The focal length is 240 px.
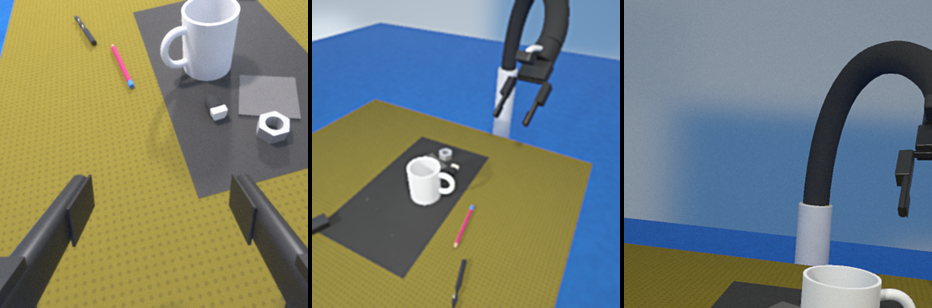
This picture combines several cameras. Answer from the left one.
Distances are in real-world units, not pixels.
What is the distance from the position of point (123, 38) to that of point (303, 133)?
0.33m

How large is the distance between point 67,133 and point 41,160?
0.151ft

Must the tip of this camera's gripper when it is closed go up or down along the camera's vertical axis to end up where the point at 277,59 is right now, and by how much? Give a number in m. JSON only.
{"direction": "up", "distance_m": 0.163}

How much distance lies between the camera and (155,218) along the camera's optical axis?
252 mm

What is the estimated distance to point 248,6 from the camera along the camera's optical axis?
1.437 ft

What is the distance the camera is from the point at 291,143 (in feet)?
0.91

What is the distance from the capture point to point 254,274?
0.21m

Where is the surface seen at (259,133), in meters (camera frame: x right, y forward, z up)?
(0.125, 0.281, 0.024)

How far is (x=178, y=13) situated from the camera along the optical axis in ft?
1.49

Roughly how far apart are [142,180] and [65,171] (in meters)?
0.10

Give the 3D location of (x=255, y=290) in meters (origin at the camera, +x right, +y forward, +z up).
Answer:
(0.087, 0.206, -0.118)

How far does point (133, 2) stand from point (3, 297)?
1.810 ft

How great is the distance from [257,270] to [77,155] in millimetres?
234

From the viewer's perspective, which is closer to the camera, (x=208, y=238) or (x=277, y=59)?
(x=208, y=238)

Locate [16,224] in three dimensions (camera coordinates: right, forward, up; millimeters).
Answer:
(-147, 269, -76)

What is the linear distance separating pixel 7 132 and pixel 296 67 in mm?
417

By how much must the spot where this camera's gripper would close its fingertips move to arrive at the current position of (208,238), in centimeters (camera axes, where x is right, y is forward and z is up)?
(4.9, 9.1, -6.1)

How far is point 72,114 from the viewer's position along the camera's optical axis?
347 mm

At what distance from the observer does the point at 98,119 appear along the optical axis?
13.25 inches

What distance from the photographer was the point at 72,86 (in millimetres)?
379

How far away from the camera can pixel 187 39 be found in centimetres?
31.3
